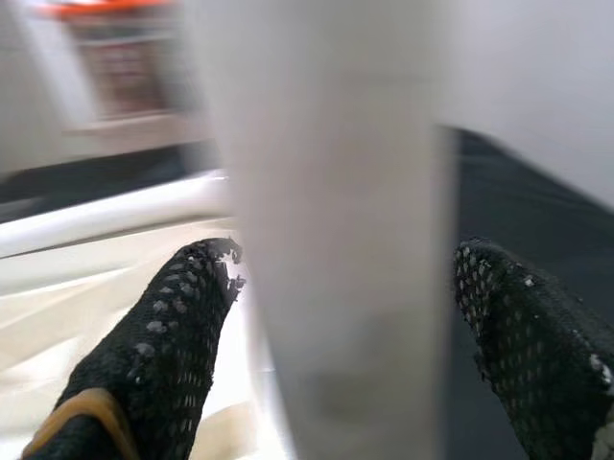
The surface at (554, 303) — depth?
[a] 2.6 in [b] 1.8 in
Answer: [a] 2.6 in
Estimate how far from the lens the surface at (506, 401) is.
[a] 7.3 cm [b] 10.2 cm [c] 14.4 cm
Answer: [a] 7.3 cm
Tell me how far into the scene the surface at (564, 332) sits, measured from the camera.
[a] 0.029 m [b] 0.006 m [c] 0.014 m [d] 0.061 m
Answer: [d] 0.061 m
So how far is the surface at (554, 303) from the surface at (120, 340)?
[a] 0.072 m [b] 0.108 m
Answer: [a] 0.072 m
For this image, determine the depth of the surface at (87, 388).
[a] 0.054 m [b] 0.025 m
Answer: [a] 0.054 m
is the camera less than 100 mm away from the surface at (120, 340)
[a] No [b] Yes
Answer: [b] Yes
